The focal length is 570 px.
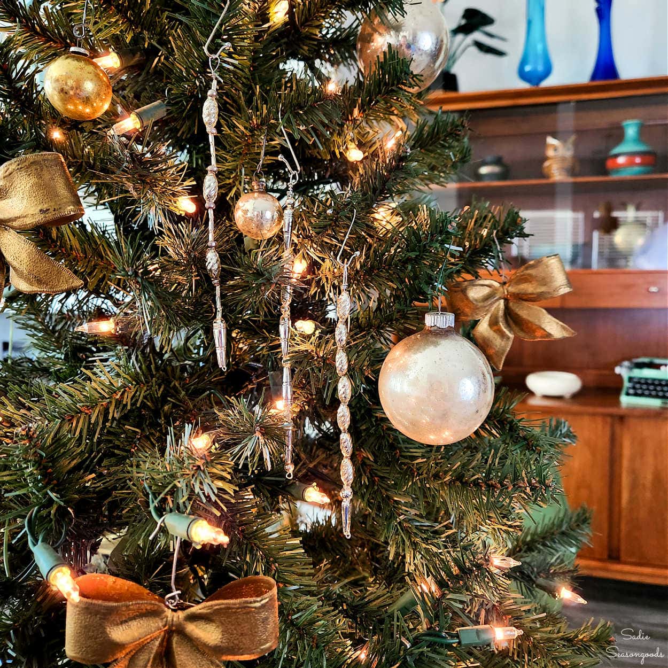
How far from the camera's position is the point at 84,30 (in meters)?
0.41

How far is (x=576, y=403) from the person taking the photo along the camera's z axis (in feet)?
5.47

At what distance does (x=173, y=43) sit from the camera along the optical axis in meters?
0.40

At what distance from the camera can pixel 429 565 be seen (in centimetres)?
44

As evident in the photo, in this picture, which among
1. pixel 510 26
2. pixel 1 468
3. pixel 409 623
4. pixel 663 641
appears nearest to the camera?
pixel 1 468

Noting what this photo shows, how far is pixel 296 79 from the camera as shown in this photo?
0.43m

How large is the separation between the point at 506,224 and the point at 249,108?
9.1 inches

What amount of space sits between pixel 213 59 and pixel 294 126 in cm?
7

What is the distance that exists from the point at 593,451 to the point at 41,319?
1490mm

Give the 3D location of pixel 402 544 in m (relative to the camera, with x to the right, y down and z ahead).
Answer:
(0.05, 0.17, 0.45)

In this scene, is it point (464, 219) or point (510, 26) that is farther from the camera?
point (510, 26)

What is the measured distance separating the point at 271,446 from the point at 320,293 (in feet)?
0.59

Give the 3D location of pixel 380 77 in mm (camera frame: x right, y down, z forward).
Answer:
(36, -198, 445)

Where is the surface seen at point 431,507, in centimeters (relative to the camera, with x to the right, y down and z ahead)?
(9, 15, 51)

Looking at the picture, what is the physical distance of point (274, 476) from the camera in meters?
0.46

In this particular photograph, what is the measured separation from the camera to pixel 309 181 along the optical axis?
548 millimetres

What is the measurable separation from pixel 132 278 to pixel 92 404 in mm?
93

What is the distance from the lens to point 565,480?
164 centimetres

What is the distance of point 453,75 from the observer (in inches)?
71.8

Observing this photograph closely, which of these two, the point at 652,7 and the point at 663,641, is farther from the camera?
the point at 652,7

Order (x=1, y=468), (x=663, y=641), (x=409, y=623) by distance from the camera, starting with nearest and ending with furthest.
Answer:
(x=1, y=468) < (x=409, y=623) < (x=663, y=641)

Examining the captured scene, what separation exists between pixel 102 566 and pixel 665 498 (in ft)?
4.98

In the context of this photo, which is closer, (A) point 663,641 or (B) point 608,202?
(A) point 663,641
